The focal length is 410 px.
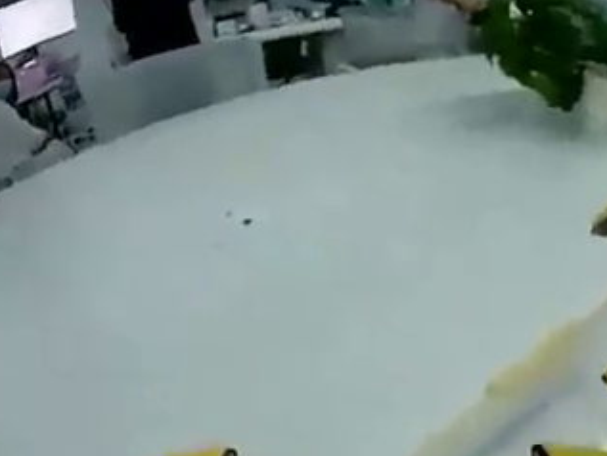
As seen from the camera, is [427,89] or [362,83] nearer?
[427,89]

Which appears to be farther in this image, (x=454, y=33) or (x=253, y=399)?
(x=454, y=33)

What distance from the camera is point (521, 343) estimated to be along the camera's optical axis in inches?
9.78

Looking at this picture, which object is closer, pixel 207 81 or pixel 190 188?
pixel 190 188

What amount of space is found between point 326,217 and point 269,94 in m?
0.628

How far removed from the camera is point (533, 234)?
35.0cm

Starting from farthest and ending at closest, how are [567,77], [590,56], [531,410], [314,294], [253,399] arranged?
[567,77]
[590,56]
[314,294]
[253,399]
[531,410]

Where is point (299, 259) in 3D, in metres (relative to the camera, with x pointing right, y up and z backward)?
(-0.004, -0.029, -0.376)

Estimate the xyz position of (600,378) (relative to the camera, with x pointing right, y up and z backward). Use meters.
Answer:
(0.197, -0.101, -0.206)

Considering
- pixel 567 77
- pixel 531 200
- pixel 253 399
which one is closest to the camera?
pixel 253 399

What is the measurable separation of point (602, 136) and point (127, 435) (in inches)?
29.80

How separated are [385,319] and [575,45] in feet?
1.690

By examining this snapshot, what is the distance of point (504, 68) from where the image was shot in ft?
2.152

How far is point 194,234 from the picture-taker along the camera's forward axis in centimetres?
44.9

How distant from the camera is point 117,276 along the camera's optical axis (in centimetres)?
40.4

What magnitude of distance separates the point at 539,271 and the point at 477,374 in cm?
12.9

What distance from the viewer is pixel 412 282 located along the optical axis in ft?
1.066

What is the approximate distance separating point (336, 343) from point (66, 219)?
50.2cm

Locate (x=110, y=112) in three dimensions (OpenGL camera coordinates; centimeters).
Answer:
(-48.6, 28.5, -89.3)

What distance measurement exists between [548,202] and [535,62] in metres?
0.313

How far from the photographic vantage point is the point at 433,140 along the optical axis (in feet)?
1.884

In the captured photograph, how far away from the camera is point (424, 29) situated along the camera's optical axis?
1357 mm

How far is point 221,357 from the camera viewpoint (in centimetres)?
29.1
